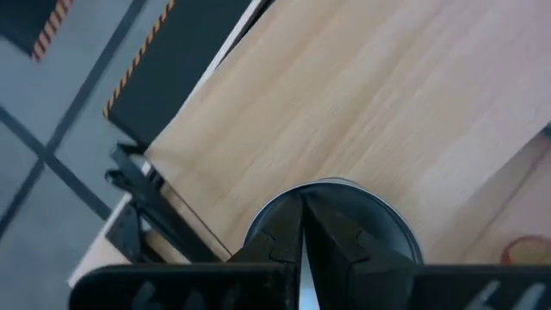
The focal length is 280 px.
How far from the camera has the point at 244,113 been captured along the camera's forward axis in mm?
215

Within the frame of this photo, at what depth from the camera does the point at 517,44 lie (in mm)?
176

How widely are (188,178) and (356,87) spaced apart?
146 millimetres

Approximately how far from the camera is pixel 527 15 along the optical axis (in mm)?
175

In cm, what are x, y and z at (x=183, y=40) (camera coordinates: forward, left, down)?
(130.7, 44.4, -55.5)

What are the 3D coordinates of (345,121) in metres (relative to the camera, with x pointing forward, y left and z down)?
(0.198, -0.048, -0.025)

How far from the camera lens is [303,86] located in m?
0.206

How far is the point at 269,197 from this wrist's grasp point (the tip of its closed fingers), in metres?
0.100

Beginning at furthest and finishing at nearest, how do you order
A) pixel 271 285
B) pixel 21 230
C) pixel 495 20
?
1. pixel 21 230
2. pixel 495 20
3. pixel 271 285

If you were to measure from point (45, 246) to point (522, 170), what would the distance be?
1.964 m

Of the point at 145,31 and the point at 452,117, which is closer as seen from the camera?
the point at 452,117

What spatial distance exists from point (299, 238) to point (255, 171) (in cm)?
14.1

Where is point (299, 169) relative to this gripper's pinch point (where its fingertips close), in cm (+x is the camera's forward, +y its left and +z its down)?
(9.4, -0.5, -1.1)

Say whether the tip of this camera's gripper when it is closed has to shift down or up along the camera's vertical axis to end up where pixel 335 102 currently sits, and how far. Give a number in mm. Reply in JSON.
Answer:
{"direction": "up", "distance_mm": 58}

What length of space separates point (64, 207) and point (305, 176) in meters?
1.710

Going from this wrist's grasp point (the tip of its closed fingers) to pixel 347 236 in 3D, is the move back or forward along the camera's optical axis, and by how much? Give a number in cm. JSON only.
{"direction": "back", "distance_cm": 3.9}

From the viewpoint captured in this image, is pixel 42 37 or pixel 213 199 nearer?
pixel 213 199

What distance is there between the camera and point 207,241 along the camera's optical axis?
0.364m

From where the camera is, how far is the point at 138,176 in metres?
0.198

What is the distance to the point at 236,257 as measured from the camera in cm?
6.2

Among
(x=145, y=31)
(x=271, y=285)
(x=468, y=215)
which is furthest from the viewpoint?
(x=145, y=31)

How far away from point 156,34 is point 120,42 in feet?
0.733

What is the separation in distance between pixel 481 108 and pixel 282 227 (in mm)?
174

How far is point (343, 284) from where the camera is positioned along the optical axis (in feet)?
0.200

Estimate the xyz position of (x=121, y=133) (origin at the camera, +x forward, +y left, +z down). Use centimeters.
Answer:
(137.9, 77.7, -12.3)

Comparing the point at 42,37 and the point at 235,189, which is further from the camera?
the point at 42,37

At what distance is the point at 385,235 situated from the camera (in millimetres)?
134
